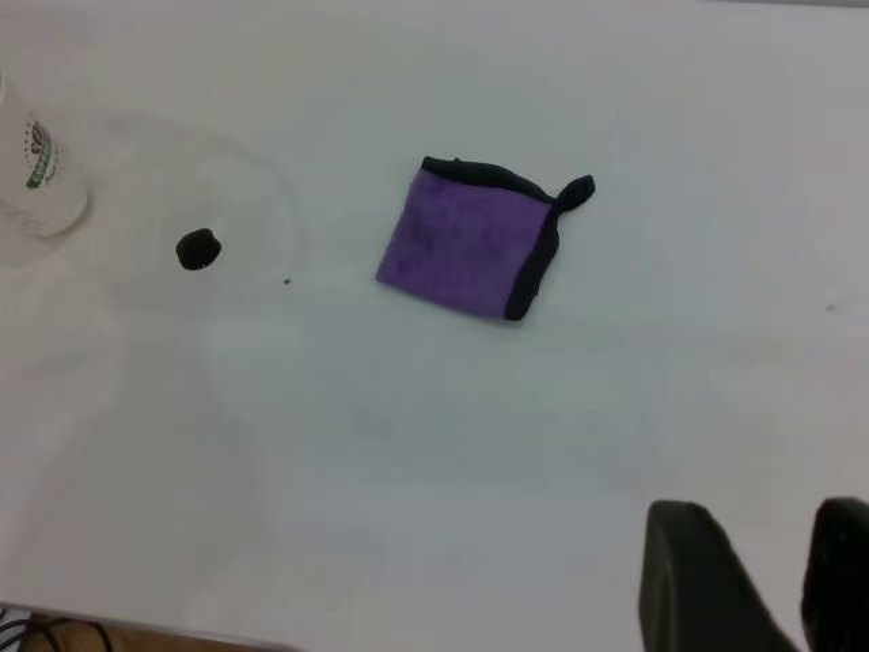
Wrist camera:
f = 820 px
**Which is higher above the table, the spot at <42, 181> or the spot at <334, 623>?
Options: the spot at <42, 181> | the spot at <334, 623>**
the spot at <42, 181>

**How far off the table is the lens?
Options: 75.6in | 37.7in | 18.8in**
18.8in

